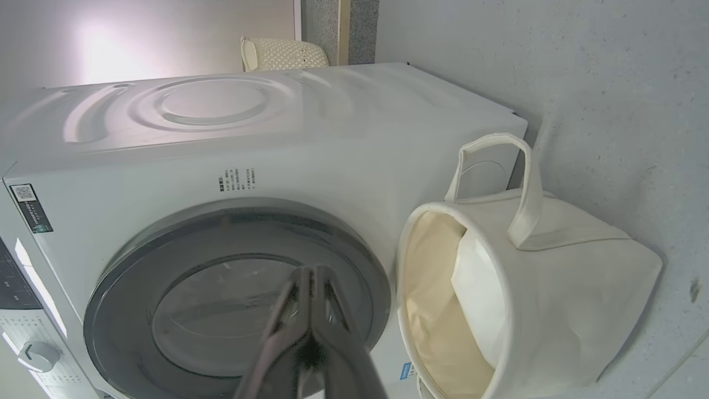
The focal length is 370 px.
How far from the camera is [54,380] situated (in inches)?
20.49

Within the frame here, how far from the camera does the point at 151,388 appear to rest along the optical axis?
55.5cm

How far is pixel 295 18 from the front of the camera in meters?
1.225

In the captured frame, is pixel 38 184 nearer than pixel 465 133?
Yes

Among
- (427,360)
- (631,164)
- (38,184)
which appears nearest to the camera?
(38,184)

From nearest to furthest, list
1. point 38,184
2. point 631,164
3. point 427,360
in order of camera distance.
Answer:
point 38,184, point 631,164, point 427,360

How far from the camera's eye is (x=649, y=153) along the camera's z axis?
43.4 centimetres

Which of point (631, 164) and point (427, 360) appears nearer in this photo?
point (631, 164)

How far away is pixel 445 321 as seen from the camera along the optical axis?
2.052 ft

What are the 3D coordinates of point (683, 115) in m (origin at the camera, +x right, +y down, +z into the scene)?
(0.330, -0.084, 0.401)

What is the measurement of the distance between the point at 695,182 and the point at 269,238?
0.470 m

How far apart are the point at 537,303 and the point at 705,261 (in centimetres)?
18.4

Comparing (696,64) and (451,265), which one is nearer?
(696,64)

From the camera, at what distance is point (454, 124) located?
0.528 m

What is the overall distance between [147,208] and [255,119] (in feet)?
0.654

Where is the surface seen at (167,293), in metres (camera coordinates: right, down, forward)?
(-0.271, 0.137, 0.499)

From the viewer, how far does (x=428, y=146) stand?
0.521m

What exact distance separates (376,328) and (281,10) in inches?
41.46

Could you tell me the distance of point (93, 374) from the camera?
1.750 ft

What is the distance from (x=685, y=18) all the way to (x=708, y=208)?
0.614 ft

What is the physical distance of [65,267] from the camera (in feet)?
1.414

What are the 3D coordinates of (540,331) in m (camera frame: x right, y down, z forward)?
(0.185, 0.133, 0.380)

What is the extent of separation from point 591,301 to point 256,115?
0.483 metres
